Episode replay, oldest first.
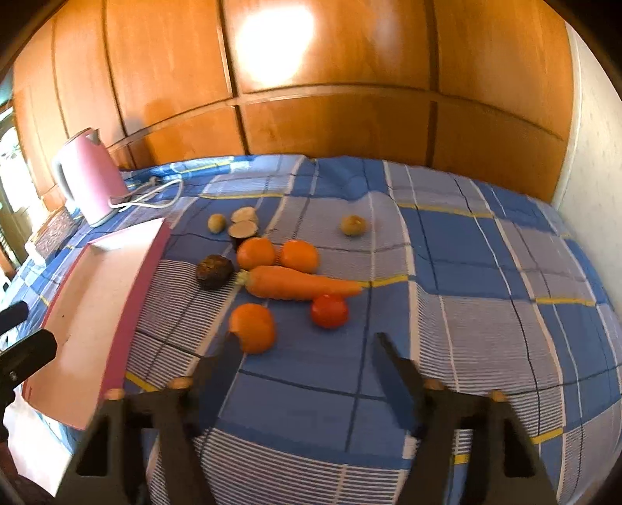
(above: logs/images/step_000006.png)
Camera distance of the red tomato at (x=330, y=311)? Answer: 186mm
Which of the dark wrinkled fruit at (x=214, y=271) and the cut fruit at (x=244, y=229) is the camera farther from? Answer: the cut fruit
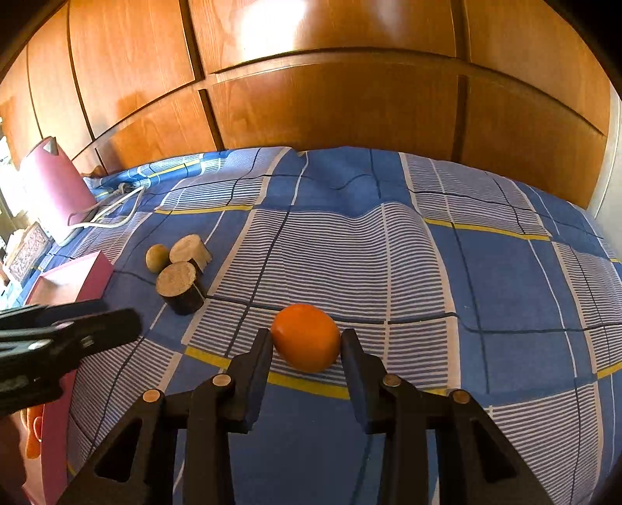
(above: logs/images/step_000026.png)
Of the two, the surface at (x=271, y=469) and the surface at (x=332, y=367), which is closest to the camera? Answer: the surface at (x=271, y=469)
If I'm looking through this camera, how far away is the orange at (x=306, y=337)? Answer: 114mm
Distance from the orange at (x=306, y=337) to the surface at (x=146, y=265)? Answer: 195mm
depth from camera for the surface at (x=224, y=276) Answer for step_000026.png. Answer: 189mm
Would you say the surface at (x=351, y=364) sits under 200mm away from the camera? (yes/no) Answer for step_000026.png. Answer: yes
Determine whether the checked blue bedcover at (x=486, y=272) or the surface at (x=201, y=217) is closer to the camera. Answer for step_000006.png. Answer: the checked blue bedcover at (x=486, y=272)
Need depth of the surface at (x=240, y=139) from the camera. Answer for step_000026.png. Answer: 343mm
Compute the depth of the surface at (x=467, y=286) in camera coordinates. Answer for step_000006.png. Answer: 207mm
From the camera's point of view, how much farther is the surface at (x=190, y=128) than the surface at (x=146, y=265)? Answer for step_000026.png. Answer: 125mm
